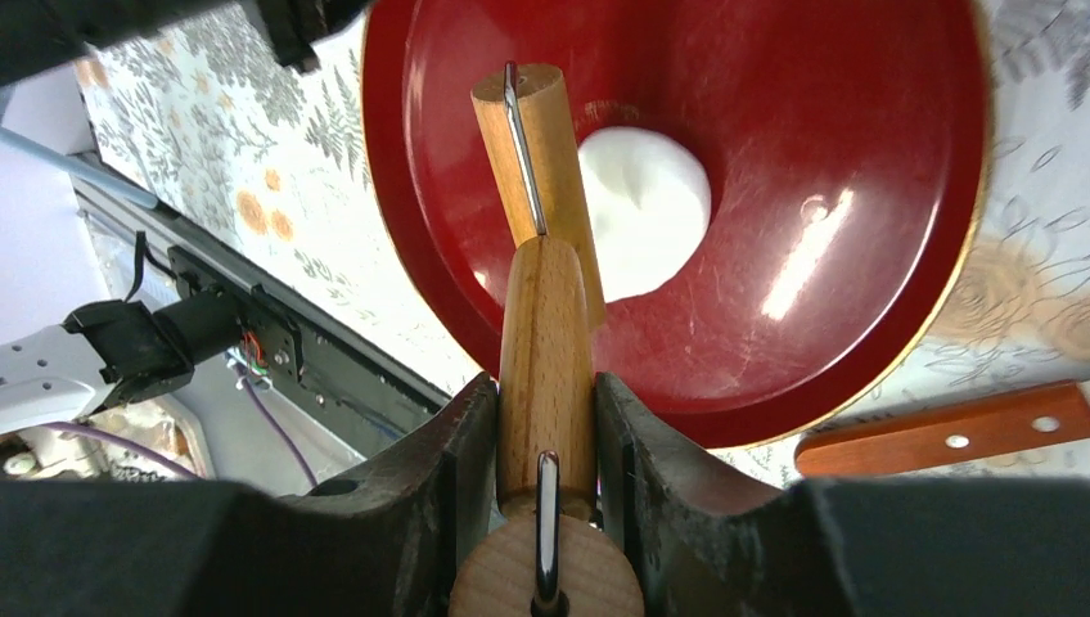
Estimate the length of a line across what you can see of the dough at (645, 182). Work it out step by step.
Physical size ≈ 7.2 cm
Endpoints: (636, 129), (664, 282)
Size in the image = √((664 - 636)² + (282 - 129)²) = 156 px
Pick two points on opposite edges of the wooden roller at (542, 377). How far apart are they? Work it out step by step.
Physical size ≈ 2.3 cm
Endpoints: (500, 377), (591, 377)
Size in the image = 591 - 500 = 91 px
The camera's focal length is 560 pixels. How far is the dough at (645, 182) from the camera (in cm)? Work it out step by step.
Distance = focal length · physical size / size in the image = 560 · 7.2 / 156 = 25.8 cm
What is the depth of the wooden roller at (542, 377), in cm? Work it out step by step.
Distance = focal length · physical size / size in the image = 560 · 2.3 / 91 = 14.2 cm
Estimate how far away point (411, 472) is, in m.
0.081
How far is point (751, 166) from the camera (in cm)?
24.2
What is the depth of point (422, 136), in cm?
33.7
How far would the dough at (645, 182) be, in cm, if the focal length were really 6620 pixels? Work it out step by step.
Distance = focal length · physical size / size in the image = 6620 · 7.2 / 156 = 305.5 cm
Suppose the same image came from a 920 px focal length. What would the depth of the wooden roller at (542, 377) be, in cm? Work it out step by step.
Distance = focal length · physical size / size in the image = 920 · 2.3 / 91 = 23.3 cm
